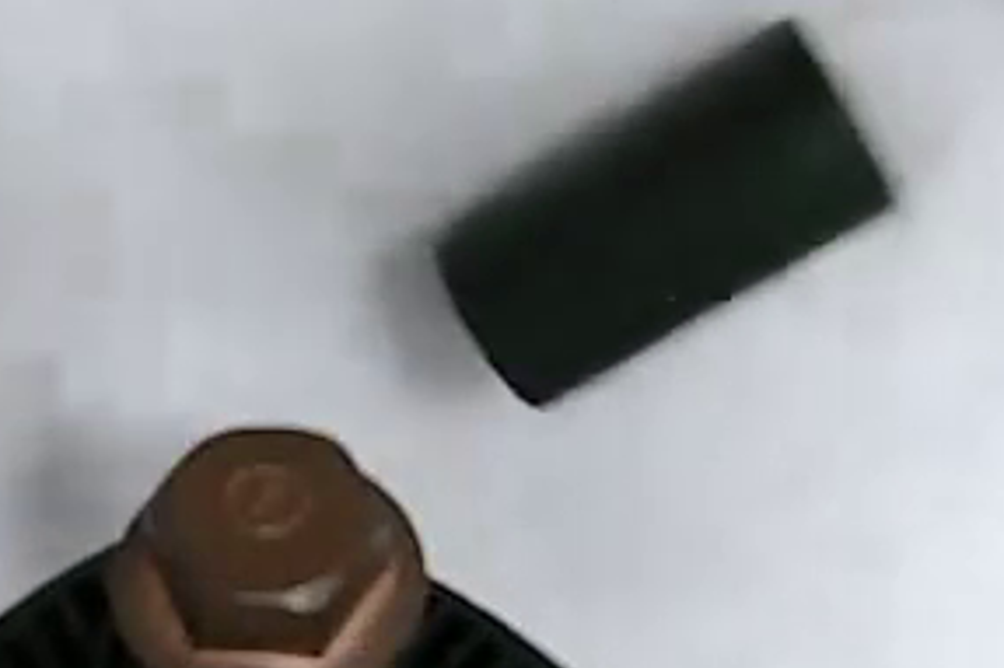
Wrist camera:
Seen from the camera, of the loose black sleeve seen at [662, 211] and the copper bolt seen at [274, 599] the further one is the loose black sleeve.
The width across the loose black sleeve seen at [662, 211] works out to 1.9 centimetres.
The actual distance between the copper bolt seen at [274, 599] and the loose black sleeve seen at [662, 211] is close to 4.8 centimetres.
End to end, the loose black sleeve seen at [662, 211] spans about 3.5 centimetres.
